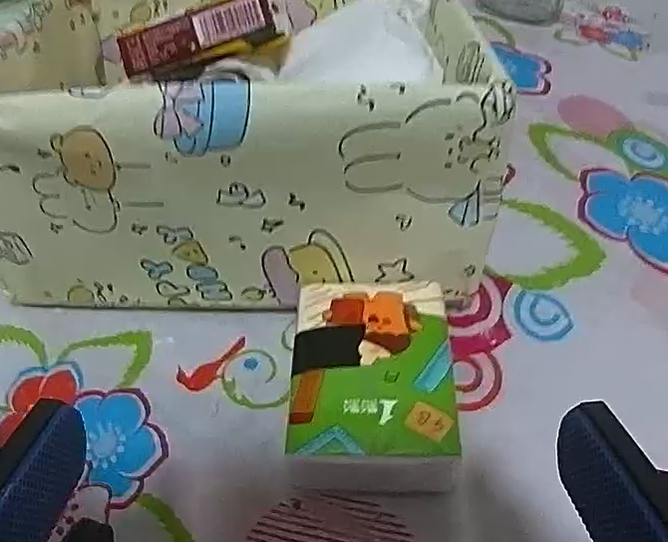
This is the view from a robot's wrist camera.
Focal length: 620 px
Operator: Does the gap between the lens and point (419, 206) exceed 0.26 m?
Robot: no
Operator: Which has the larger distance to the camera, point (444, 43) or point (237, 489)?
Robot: point (444, 43)
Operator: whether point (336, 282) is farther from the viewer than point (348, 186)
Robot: yes
